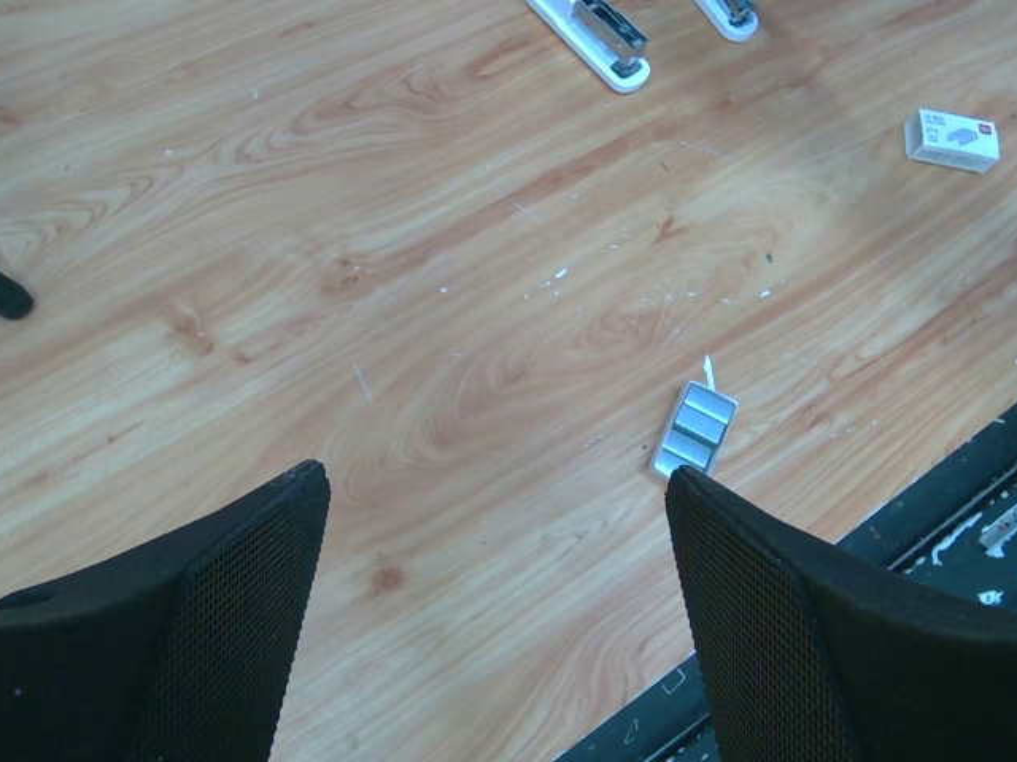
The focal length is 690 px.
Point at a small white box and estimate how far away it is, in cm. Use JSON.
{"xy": [951, 142], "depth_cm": 44.7}
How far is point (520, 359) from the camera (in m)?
0.387
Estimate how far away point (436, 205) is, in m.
0.411
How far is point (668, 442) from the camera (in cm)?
37.3
